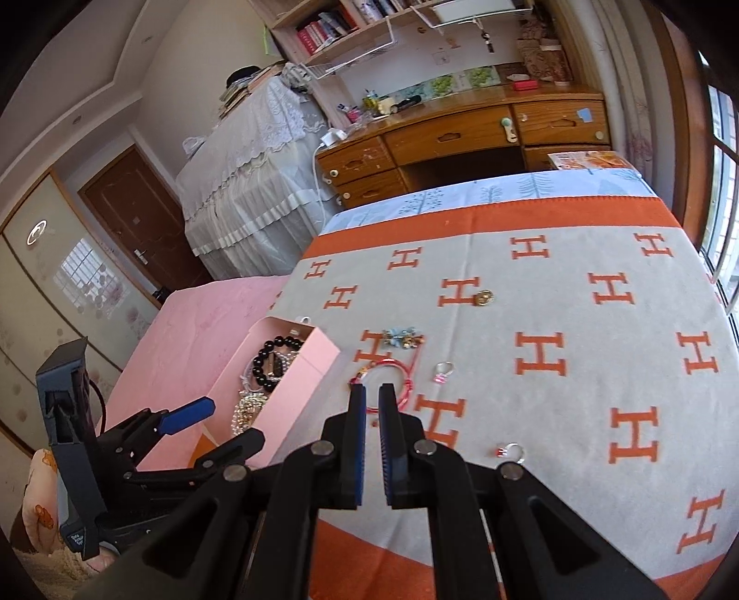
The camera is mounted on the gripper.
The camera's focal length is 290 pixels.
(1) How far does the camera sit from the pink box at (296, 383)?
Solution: 11.4 inches
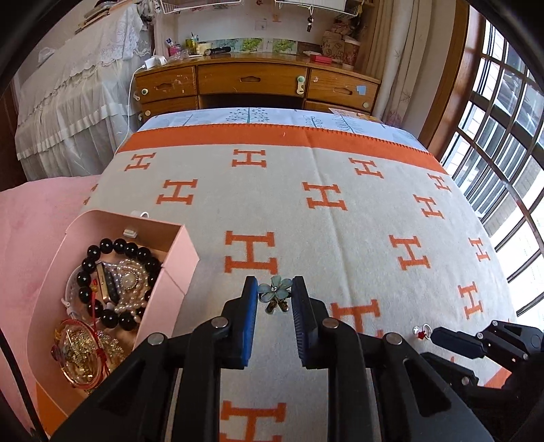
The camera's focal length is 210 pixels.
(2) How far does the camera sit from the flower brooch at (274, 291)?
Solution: 4.7 inches
